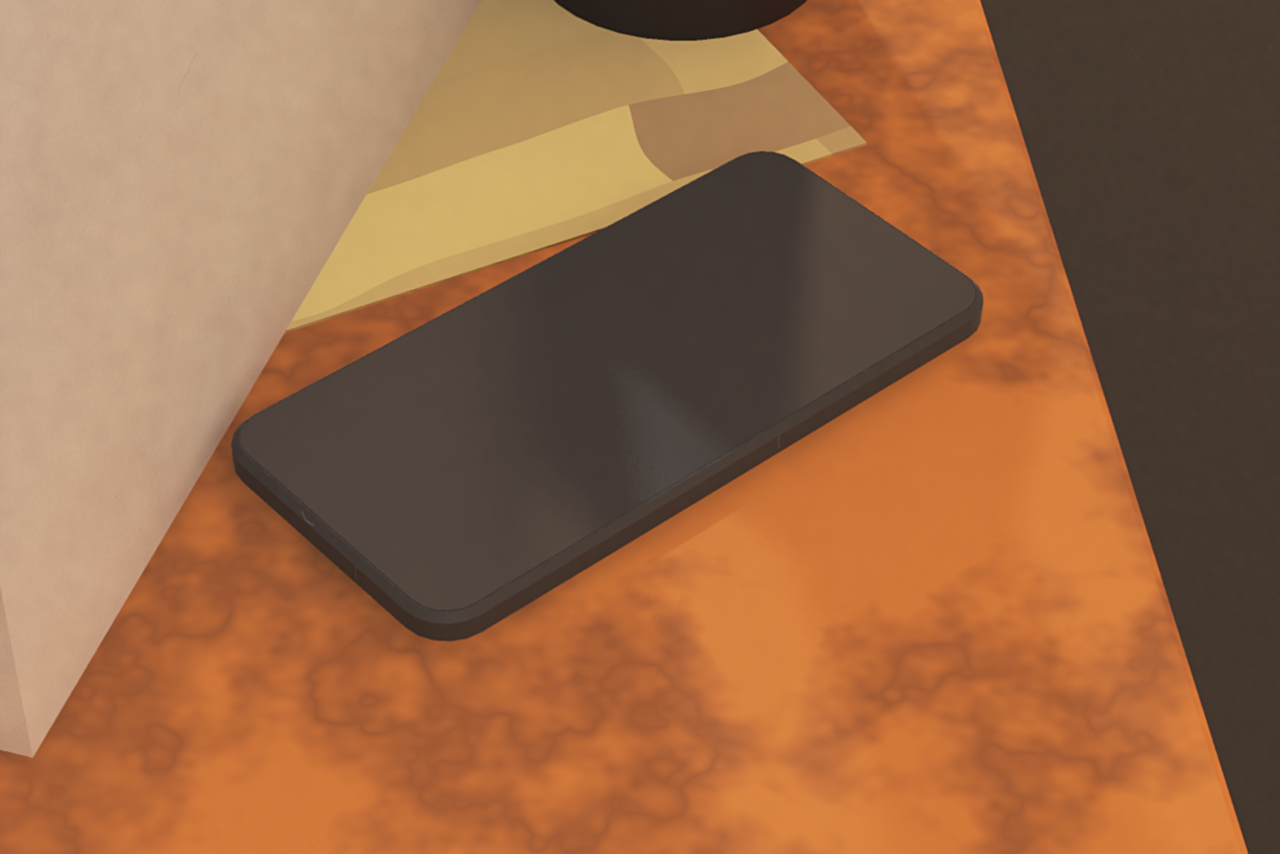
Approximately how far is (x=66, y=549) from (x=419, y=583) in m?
0.07

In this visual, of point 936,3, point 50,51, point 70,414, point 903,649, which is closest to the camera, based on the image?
point 50,51

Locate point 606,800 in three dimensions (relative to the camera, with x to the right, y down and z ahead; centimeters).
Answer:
(-0.6, 7.0, 56.4)

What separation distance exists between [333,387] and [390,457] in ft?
0.08

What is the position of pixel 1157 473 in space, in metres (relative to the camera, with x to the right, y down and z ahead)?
(0.324, 0.029, 1.877)

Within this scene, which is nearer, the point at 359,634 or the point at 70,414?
the point at 70,414

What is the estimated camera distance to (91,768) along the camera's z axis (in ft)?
1.86

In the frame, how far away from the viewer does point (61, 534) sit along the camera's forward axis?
56.1 cm

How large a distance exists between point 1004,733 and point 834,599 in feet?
0.15

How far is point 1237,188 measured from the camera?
2.09m

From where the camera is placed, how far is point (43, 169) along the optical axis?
52.0 cm

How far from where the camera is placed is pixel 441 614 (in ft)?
1.93

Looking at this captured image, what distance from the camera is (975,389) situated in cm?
65.1

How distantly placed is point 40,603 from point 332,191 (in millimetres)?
150

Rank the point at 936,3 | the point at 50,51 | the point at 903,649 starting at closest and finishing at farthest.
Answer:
the point at 50,51 → the point at 903,649 → the point at 936,3

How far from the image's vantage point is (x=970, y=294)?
2.167 ft

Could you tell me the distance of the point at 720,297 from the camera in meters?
0.66

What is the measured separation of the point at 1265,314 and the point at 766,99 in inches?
52.06

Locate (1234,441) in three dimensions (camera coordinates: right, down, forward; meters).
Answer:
(0.376, 0.009, 1.900)

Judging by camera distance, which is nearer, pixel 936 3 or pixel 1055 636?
pixel 1055 636

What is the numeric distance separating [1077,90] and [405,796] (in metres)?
1.68

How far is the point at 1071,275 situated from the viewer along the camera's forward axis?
2.02 metres
